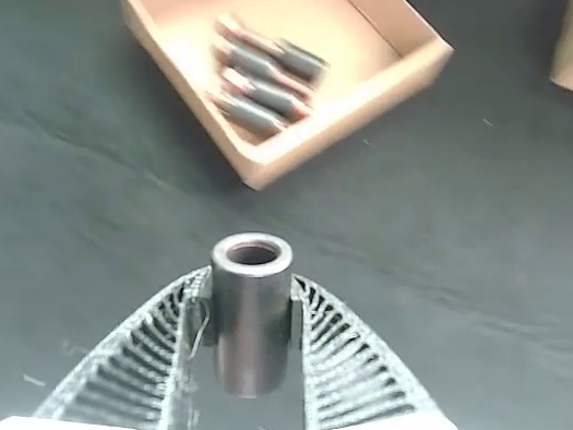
> how far between the spot at pixel (x=453, y=36) and the sleeve at pixel (x=251, y=331)
1) 0.118 m
2) 0.211 m
3) 0.379 m
4) 0.065 m
3
> Give me the depth of the spot at pixel (x=215, y=62).
1) 0.604 m
2) 0.964 m
3) 0.378 m
3
> What distance separates the sleeve at pixel (x=251, y=331) from the camera?
1) 0.209 m
2) 0.122 m
3) 0.361 m
4) 0.622 m
2
> Report the depth value at the spot at pixel (x=346, y=279).
1) 0.462 m
2) 0.325 m
3) 0.229 m
4) 0.161 m
2
> please estimate depth for the spot at pixel (x=449, y=154)
1) 0.567 m
2) 0.373 m
2
> Looking at this photo, what's the depth of the spot at pixel (x=37, y=153)?
1) 0.337 m
2) 0.161 m
1
> Out of the spot at pixel (x=481, y=222) and the spot at pixel (x=453, y=36), which one is the farther away?
1) the spot at pixel (x=453, y=36)
2) the spot at pixel (x=481, y=222)
1
